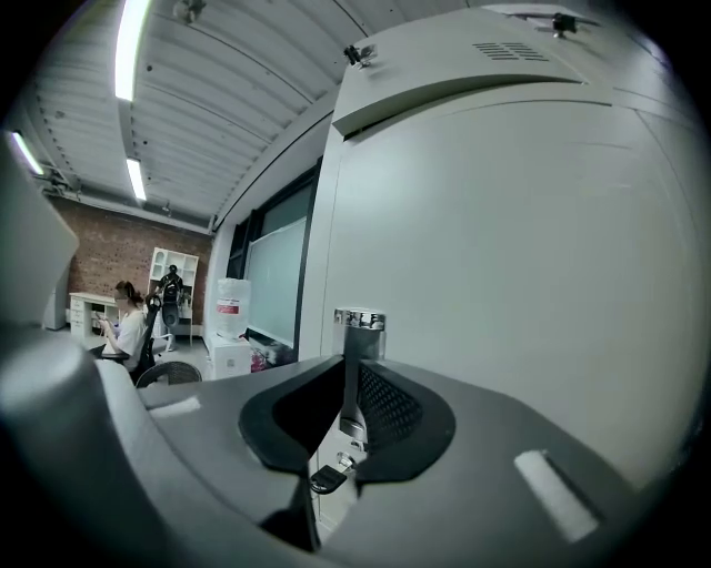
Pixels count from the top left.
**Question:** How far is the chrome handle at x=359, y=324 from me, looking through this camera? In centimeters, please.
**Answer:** Estimated at 11.1 centimeters.

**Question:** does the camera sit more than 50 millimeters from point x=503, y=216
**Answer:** yes

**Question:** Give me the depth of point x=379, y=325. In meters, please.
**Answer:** 0.104 meters, roughly.

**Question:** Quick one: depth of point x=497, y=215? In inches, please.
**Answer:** Roughly 2.6 inches.

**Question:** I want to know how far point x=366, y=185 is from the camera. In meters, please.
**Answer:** About 0.120 meters from the camera.

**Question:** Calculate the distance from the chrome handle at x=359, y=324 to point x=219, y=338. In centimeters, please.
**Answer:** Best guess: 143.1 centimeters.

